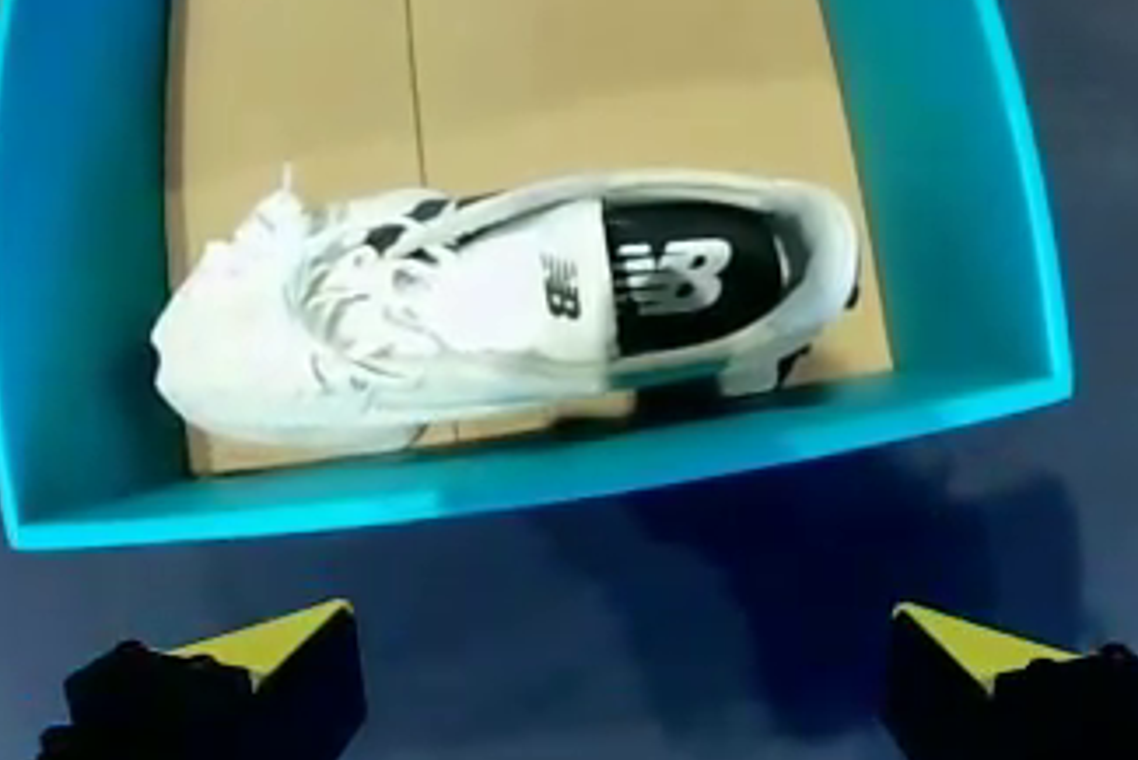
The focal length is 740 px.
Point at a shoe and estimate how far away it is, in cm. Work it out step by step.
Position in the image: (372, 320)
Edge pixels: (500, 196), (509, 413)
Size in pixels = sqrt((509 - 500)^2 + (413 - 196)^2) = 217 px
True size ≈ 7.1 cm
Distance from the camera = focal length * true size / size in pixels = 740 * 7.1 / 217 = 24.2 cm
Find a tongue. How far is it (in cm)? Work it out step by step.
Position in the image: (526, 292)
Edge pixels: (435, 281), (607, 281)
Size in pixels = 607 - 435 = 172 px
True size ≈ 5.8 cm
Distance from the camera = focal length * true size / size in pixels = 740 * 5.8 / 172 = 25.0 cm
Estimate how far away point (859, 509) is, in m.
0.345
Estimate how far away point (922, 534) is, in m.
0.346
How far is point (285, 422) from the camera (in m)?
0.258
